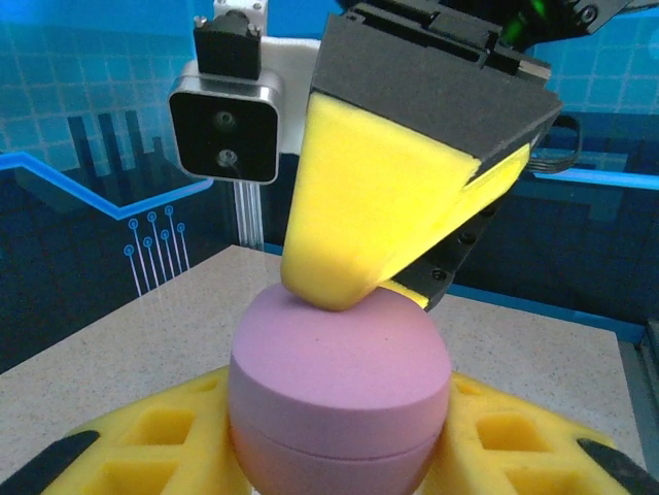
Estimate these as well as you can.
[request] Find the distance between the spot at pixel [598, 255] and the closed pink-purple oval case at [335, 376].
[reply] about 26.2 inches
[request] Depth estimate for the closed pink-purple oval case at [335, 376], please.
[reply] about 2.3 inches
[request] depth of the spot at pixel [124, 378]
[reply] about 19.5 inches
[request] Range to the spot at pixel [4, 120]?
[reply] about 18.3 inches
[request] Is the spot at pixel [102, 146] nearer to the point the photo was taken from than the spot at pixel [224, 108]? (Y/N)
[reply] N
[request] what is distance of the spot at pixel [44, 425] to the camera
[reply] about 16.9 inches
